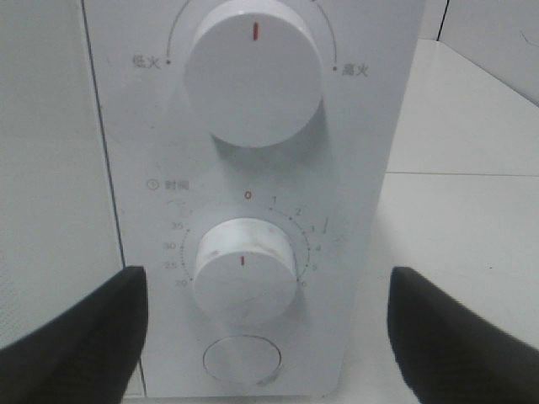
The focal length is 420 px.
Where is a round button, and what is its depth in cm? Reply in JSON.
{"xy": [253, 69], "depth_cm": 10.9}
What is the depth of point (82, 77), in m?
0.126
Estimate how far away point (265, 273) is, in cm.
14.5
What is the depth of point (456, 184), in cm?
44.0
